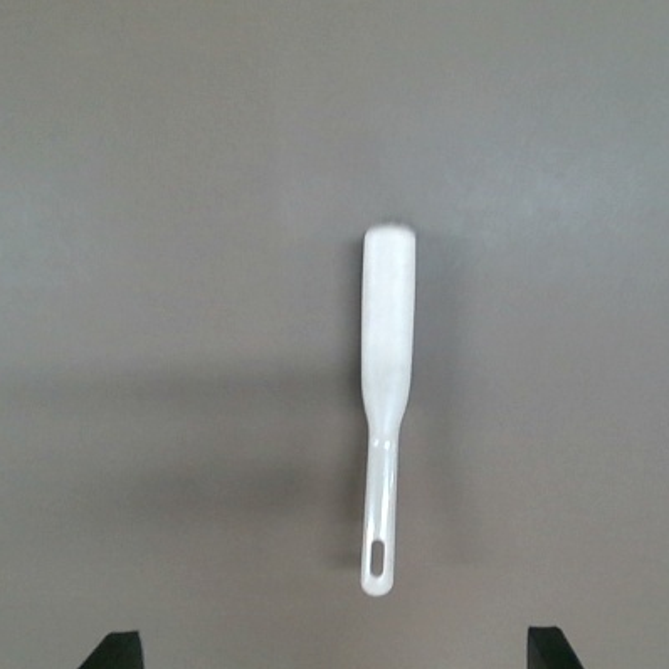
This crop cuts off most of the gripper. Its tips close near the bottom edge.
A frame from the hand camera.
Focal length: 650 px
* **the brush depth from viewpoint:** 50.7 cm
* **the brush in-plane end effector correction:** 1.8 cm to the right, 3.4 cm up
